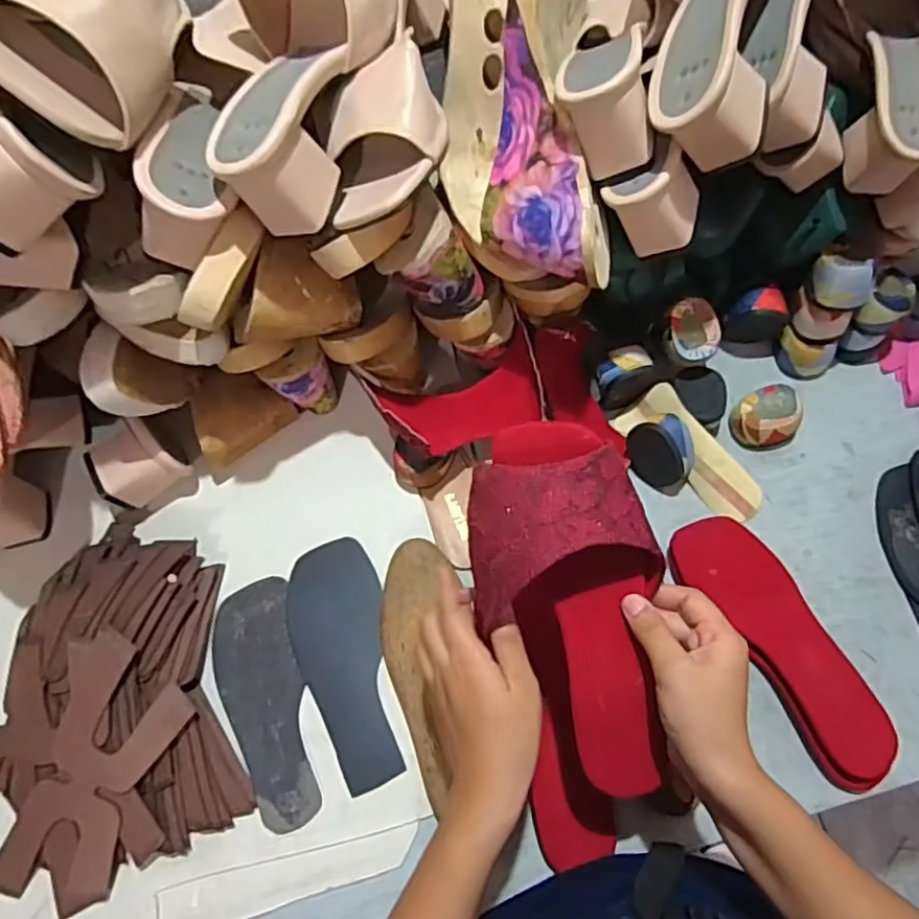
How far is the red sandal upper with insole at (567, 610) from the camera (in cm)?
38.8
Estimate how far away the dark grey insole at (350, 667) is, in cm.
55.2
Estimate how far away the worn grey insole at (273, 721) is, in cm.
53.9
